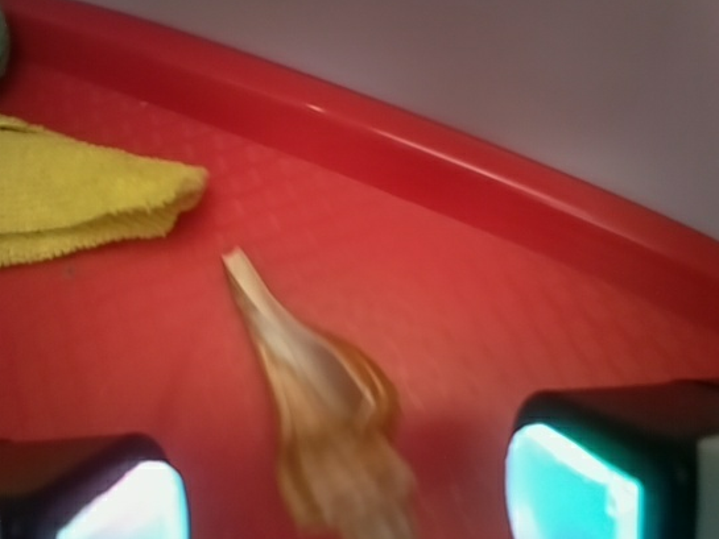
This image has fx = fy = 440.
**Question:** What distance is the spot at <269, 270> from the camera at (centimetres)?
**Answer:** ~13.2 cm.

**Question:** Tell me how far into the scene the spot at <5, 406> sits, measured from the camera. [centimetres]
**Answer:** ~11.5 cm.

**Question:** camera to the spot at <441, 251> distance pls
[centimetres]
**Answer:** ~13.8 cm.

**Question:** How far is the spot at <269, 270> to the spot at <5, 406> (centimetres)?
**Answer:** ~8.6 cm.

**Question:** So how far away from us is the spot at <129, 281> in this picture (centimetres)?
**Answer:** ~12.9 cm.

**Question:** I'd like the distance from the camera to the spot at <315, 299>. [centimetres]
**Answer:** ~13.0 cm.

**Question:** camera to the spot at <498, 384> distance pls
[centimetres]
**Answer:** ~12.6 cm.

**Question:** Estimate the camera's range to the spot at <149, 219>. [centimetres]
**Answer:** ~12.9 cm.

